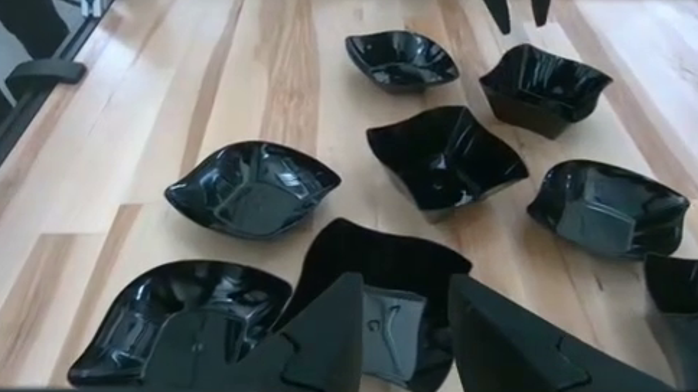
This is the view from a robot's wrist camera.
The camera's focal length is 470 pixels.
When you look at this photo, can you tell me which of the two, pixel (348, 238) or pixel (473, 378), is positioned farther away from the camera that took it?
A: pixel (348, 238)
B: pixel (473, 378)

A

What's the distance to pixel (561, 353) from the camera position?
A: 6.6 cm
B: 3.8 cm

A

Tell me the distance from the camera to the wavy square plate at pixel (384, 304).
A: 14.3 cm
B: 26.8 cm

B

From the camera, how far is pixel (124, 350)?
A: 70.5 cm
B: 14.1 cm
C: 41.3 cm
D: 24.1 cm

D

